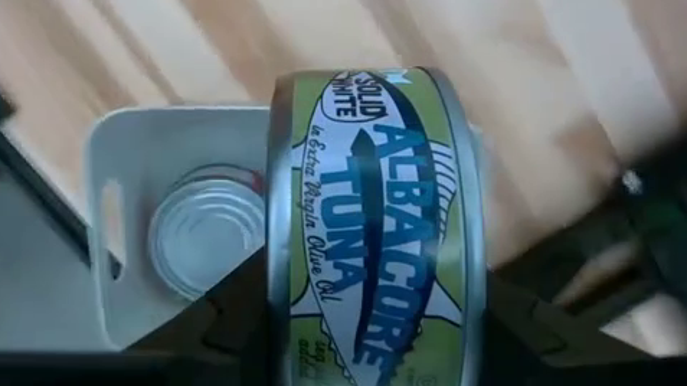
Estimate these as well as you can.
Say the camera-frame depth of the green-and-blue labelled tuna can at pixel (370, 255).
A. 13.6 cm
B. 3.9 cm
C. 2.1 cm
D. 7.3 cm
D.
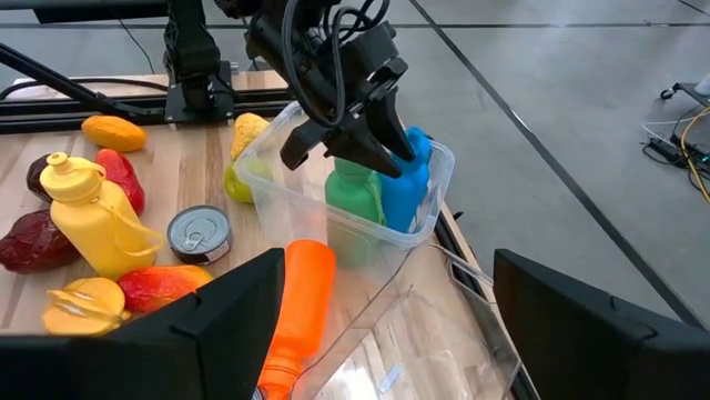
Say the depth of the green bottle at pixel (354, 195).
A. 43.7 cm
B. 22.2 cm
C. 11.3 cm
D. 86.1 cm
A.
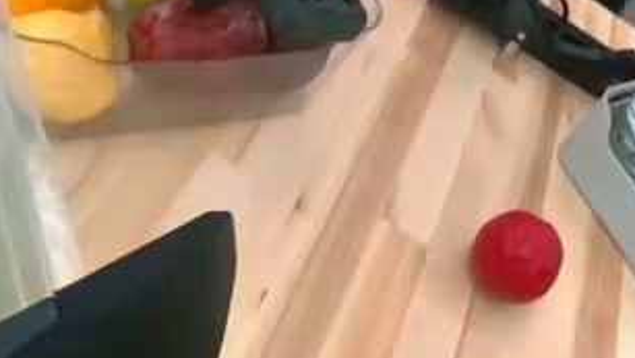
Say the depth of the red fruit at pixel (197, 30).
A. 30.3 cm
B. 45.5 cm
B.
